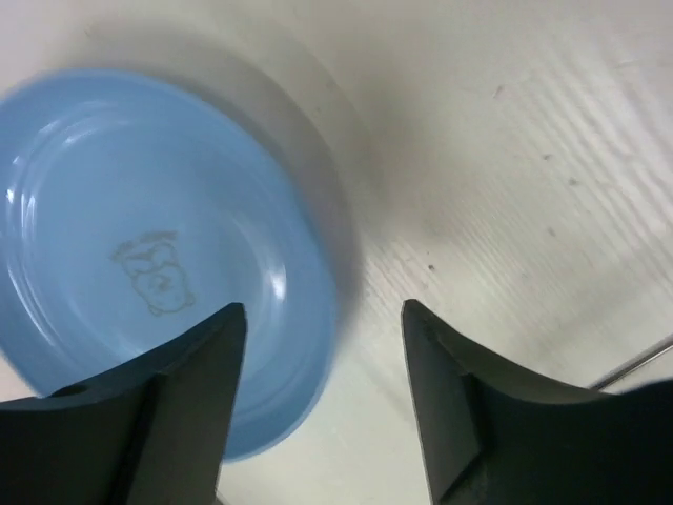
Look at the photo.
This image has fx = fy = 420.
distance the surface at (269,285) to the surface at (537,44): 15.1 centimetres
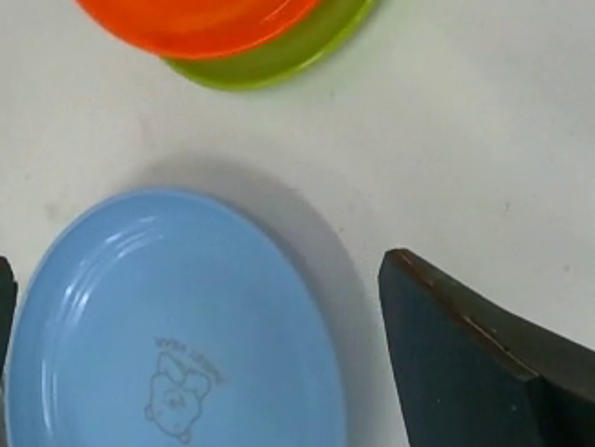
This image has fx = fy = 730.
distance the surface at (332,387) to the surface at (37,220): 21.5 centimetres
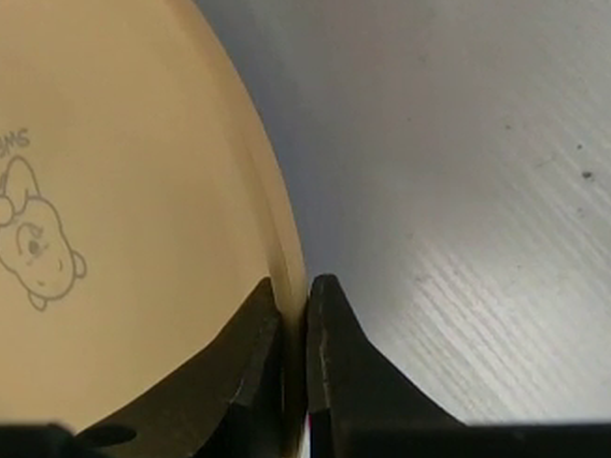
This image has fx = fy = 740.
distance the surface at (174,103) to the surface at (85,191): 3.9 centimetres
